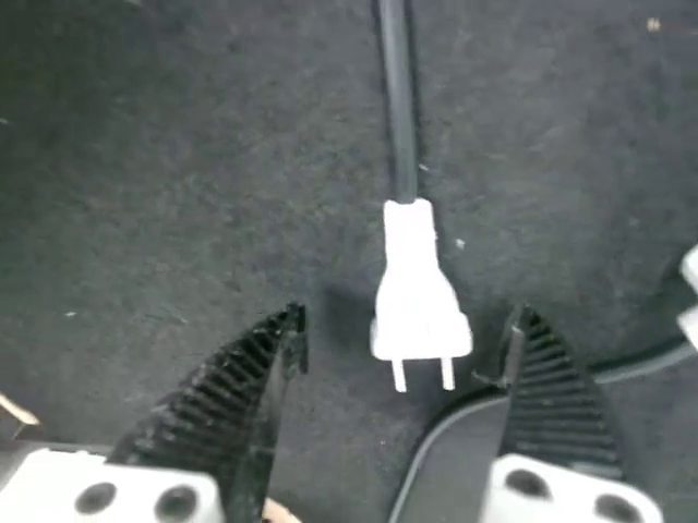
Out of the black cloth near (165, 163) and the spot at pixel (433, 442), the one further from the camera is the spot at pixel (433, 442).
